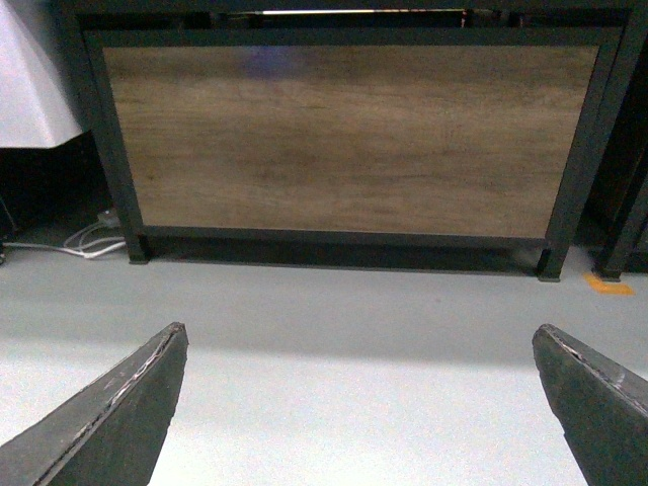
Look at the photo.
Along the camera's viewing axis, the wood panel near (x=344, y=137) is 33.1 in out.
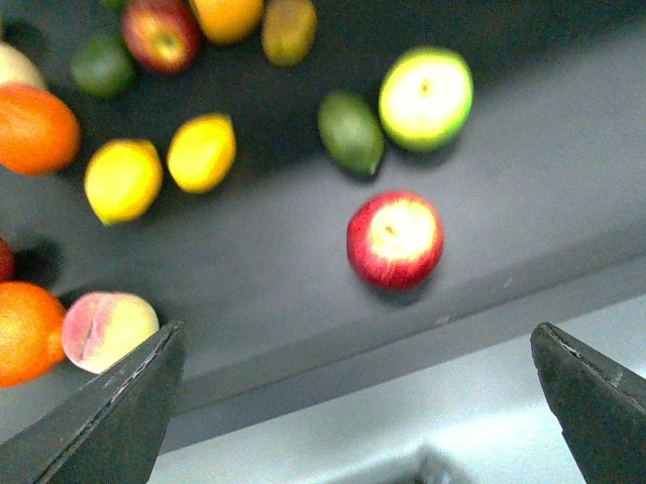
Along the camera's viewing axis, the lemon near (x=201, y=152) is 15.5 in out.
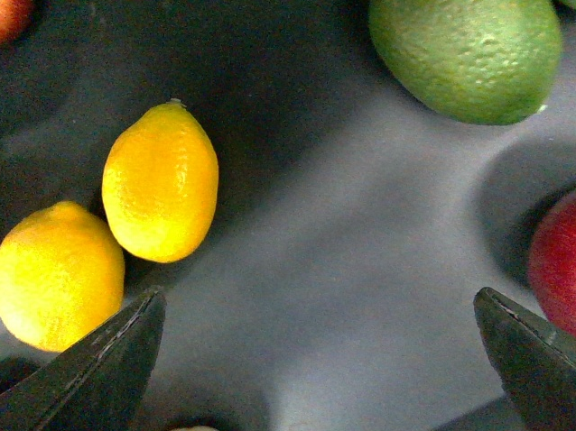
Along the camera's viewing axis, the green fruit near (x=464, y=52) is 5.5 in out.
